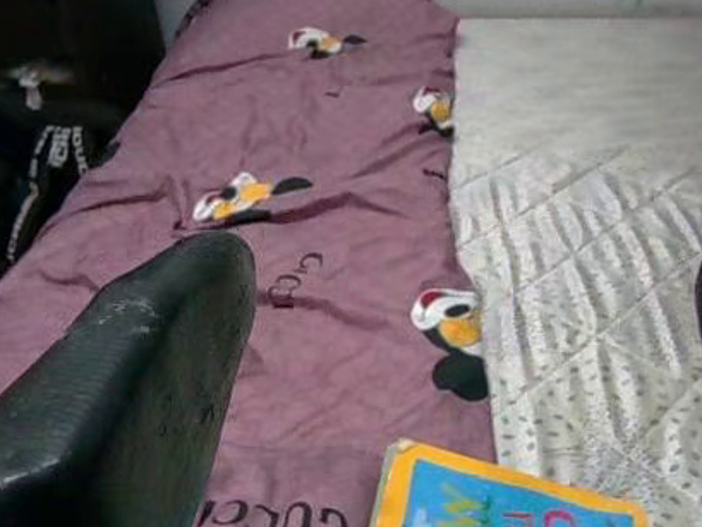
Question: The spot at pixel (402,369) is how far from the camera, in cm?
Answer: About 58.2cm from the camera.

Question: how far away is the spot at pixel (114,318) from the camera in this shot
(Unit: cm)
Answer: Approximately 7.4cm.

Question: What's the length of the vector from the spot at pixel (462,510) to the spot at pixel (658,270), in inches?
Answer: About 14.4in, straight-line.

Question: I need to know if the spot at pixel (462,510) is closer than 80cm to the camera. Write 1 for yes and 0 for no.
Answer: 1

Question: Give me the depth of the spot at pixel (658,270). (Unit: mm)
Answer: Estimated at 695mm.

